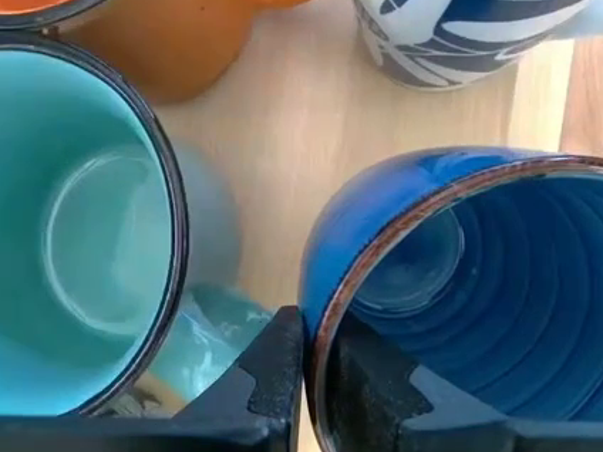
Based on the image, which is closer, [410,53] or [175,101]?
[410,53]

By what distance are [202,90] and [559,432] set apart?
19.4cm

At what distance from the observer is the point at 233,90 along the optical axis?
8.19 inches

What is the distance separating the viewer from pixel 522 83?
0.243 metres

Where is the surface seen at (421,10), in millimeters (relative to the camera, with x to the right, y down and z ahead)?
(31, -57, 125)

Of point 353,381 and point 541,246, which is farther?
point 541,246

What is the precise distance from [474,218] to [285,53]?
113 mm

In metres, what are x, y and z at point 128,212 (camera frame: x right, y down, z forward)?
(-0.080, -0.006, 0.208)

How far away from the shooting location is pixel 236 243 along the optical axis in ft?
0.669

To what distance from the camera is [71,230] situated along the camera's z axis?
8.03 inches

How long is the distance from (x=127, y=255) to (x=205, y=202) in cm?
4.4

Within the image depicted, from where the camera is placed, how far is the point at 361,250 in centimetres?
8.2

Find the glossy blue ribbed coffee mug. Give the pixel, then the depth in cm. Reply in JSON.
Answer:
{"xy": [518, 316], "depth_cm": 13.9}

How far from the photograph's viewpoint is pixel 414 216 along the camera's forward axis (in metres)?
0.079

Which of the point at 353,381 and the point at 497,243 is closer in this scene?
the point at 353,381

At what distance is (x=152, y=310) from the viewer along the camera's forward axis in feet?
0.668

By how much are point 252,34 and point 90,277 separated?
0.134m

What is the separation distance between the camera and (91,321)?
0.668 ft
